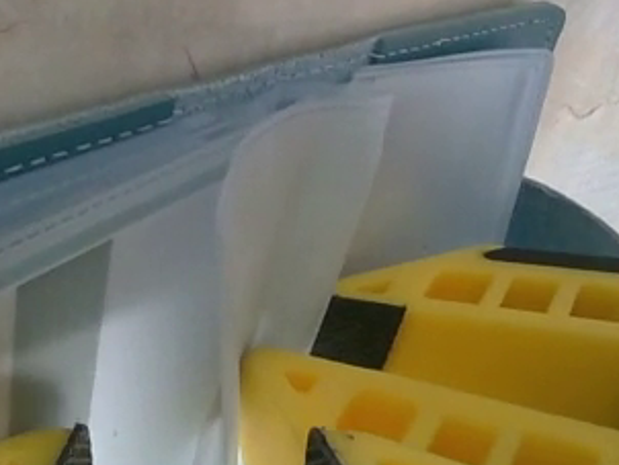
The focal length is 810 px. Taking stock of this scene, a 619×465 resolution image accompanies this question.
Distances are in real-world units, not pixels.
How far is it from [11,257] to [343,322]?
2.97 inches

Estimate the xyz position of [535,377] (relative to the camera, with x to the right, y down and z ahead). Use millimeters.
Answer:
(35, 23, 136)

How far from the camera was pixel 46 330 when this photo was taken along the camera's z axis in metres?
0.09

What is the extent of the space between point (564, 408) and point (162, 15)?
0.09 metres

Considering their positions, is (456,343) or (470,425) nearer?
(470,425)

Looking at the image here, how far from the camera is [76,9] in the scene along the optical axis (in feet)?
0.27

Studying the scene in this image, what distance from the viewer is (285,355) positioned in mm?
130

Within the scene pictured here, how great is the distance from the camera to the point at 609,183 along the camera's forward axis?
0.950ft

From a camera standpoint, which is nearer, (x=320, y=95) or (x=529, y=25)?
(x=320, y=95)

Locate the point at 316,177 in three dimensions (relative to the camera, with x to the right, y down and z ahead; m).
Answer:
(0.001, -0.008, 0.122)

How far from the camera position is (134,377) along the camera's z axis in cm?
11.0

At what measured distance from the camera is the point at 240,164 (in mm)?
104

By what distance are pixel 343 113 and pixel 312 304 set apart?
3.7 centimetres

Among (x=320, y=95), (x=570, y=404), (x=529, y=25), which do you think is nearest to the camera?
(x=320, y=95)

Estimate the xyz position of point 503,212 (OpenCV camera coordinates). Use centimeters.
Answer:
(4.1, -0.5, 17.9)

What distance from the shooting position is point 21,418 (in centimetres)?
9.3

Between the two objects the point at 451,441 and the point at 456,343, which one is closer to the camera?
the point at 451,441

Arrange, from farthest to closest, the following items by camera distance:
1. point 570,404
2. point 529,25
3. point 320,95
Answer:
point 529,25, point 570,404, point 320,95

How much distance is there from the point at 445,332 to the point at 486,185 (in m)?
0.04

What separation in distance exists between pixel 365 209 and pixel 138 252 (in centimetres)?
5.6

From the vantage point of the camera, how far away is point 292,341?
14.1 cm

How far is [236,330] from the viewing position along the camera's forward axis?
126mm

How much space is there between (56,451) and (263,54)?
5.9 cm
